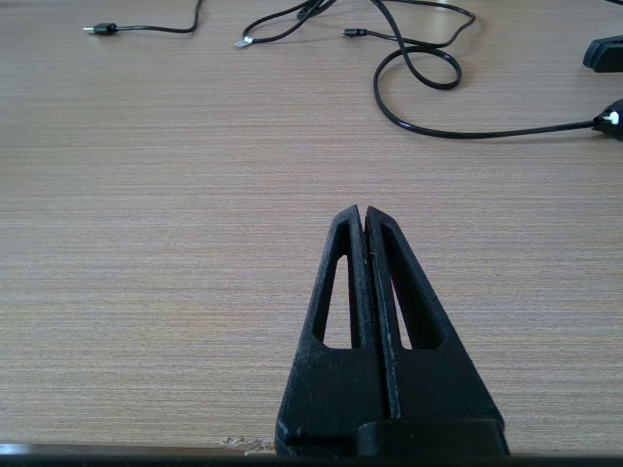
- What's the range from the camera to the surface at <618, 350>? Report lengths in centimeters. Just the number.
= 19.5
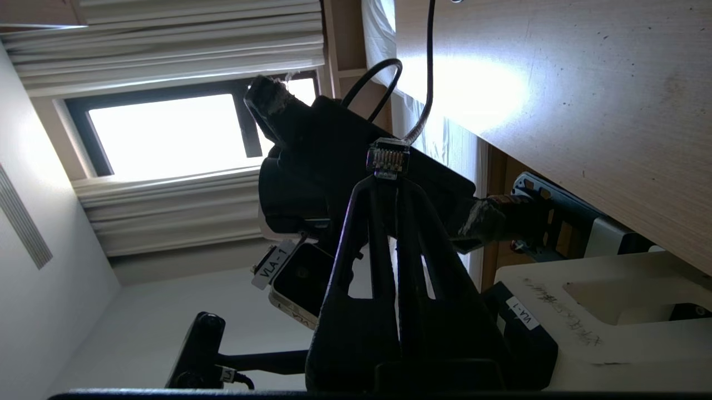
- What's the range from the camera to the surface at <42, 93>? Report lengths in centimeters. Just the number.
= 224.6
